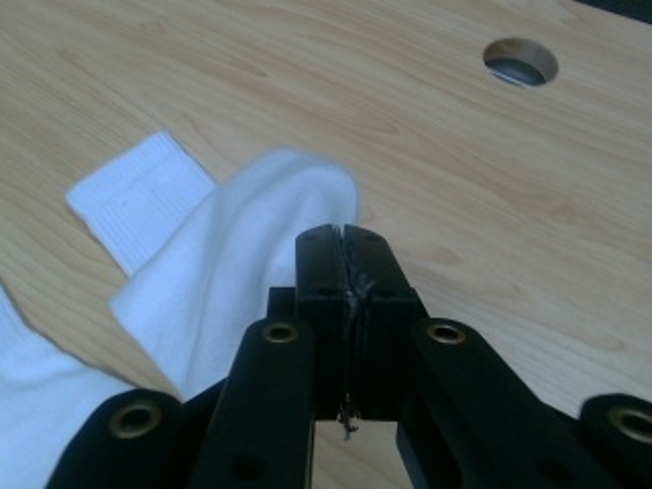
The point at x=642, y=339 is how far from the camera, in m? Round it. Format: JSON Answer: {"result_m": 0.22}
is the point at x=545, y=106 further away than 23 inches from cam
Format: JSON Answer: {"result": false}
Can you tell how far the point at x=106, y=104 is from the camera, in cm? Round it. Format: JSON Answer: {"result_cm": 28}
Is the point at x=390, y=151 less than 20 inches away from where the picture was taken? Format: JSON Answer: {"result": true}
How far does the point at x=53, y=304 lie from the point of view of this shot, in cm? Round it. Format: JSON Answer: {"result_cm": 22}
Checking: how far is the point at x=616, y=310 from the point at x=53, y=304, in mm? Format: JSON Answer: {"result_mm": 282}
